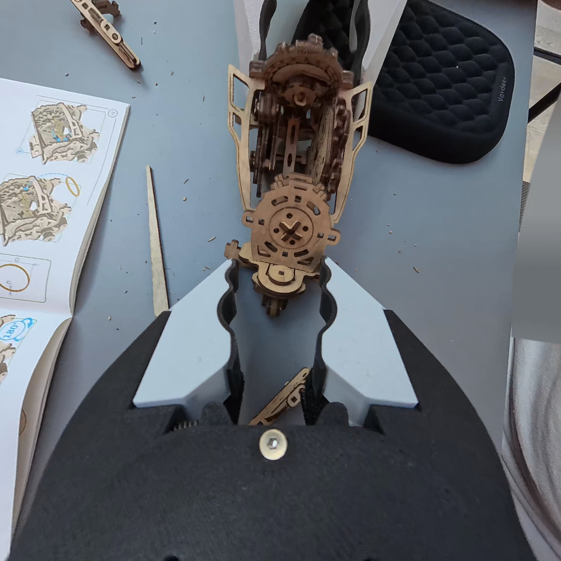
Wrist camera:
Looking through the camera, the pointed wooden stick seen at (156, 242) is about 0.15 metres away.
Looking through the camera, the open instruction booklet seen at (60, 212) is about 0.15 metres away.
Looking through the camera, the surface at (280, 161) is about 0.15 metres away.
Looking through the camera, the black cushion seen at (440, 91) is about 0.18 metres away.
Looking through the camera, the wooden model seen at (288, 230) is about 0.13 metres away.
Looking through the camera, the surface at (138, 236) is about 0.16 metres away.
